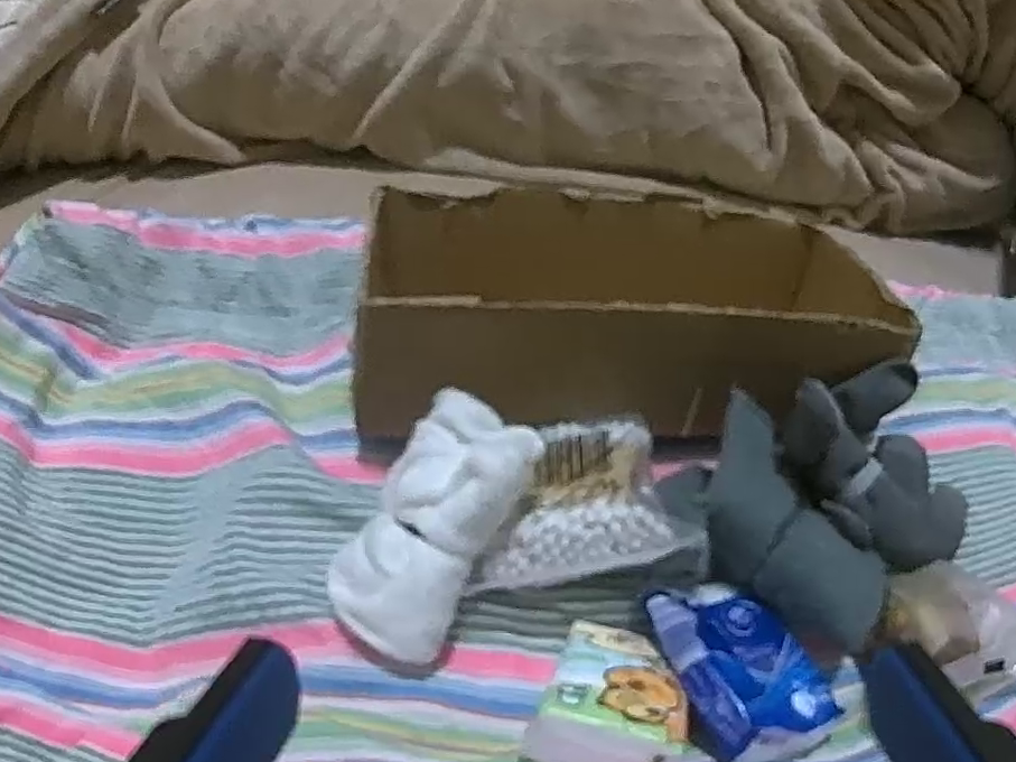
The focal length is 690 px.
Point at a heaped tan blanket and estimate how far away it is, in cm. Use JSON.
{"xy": [472, 14], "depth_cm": 44.3}
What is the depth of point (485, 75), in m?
0.463
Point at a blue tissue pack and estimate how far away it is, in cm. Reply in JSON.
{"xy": [752, 675], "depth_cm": 22.5}
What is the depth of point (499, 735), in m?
0.218
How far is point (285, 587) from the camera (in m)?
0.234
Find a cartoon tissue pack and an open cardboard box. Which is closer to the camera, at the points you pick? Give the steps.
Cartoon tissue pack: pixel (612, 725), depth ≈ 18.9 cm
Open cardboard box: pixel (628, 372), depth ≈ 27.1 cm
Depths: 18.9 < 27.1
Closer: cartoon tissue pack
